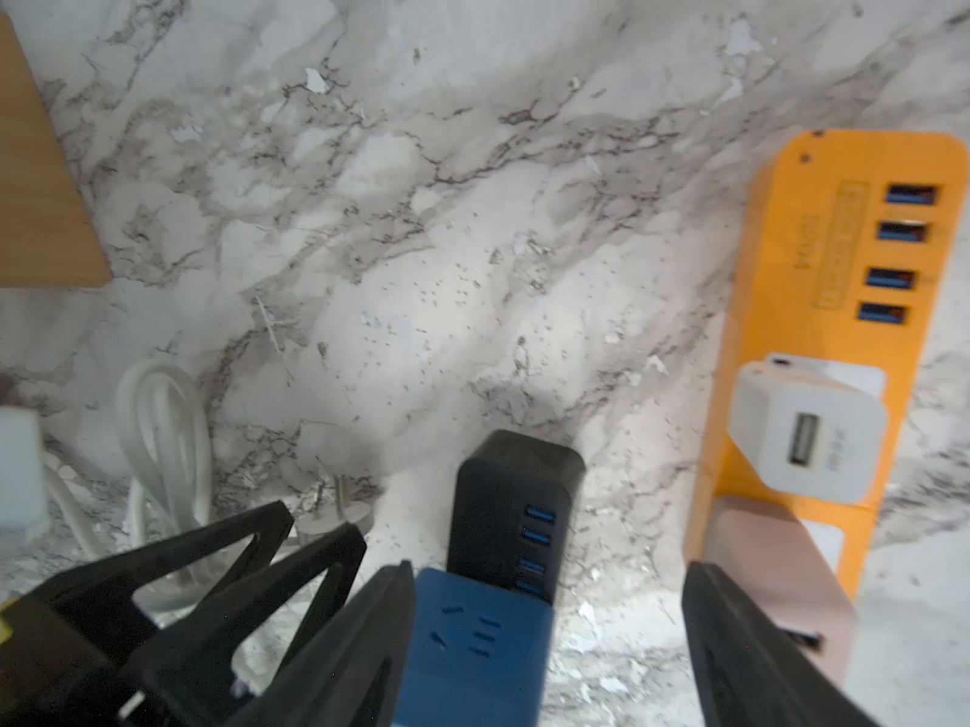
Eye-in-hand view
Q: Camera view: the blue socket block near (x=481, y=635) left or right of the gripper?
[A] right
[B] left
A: B
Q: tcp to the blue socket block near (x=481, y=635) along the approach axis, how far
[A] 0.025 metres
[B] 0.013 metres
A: A
